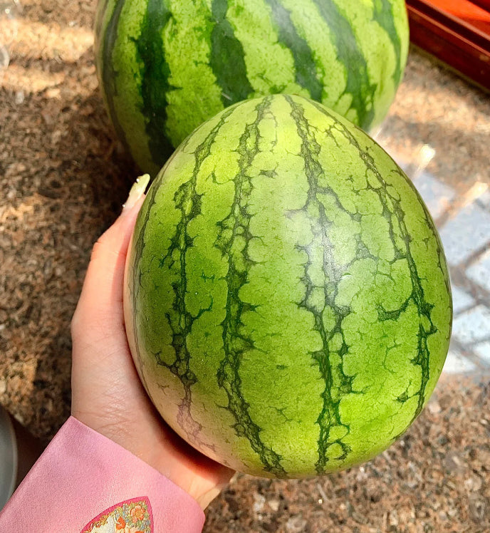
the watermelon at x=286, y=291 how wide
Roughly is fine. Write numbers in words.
One hundred thirty-two millimetres.
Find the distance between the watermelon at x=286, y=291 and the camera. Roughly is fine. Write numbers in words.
Three hundred twenty-eight millimetres.
